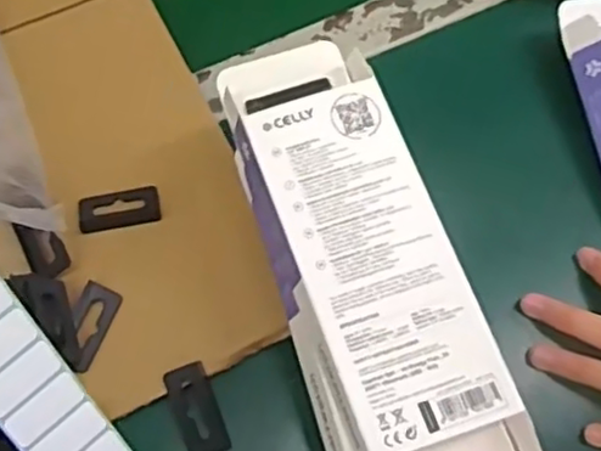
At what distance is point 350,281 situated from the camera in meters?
0.351

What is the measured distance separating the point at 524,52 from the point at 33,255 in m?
0.349

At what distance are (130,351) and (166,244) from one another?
66 millimetres

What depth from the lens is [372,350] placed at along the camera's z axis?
0.344m

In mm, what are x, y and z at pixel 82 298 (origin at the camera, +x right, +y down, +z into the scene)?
(-122, 41, 409)

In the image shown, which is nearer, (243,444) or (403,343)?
(403,343)

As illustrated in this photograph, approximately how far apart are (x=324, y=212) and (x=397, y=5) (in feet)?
0.759

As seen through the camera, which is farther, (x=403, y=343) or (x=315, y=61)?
(x=315, y=61)

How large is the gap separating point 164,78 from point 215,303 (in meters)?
0.159

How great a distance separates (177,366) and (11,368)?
0.146 meters

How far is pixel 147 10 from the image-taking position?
49.5 cm

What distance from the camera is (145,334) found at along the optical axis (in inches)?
16.29

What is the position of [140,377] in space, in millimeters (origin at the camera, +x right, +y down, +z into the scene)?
(-87, 82, 403)

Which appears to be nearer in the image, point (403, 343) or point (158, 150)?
point (403, 343)

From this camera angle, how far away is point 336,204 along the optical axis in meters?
0.361

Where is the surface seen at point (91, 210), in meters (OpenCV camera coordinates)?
(-0.123, -0.008, 0.433)

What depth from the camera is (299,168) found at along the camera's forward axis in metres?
0.365

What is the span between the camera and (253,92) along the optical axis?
40.0 cm

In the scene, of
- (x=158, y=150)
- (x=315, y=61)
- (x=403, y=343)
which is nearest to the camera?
(x=403, y=343)

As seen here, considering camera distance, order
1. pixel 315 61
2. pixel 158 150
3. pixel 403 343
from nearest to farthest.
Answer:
1. pixel 403 343
2. pixel 315 61
3. pixel 158 150

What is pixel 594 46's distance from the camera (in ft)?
1.582

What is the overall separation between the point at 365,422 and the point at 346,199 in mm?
101

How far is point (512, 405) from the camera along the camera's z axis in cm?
34.5
